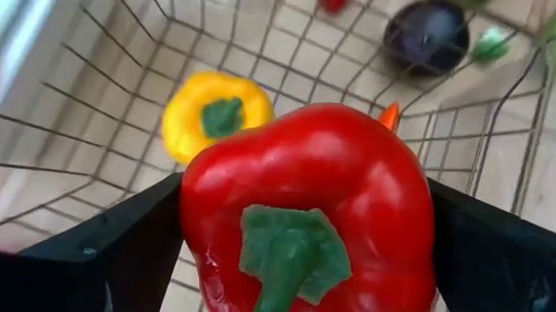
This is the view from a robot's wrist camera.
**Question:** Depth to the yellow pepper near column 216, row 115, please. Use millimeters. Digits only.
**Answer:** 214

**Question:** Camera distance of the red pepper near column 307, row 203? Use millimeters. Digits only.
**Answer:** 81

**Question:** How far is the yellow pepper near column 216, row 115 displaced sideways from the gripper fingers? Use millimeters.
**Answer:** left by 44

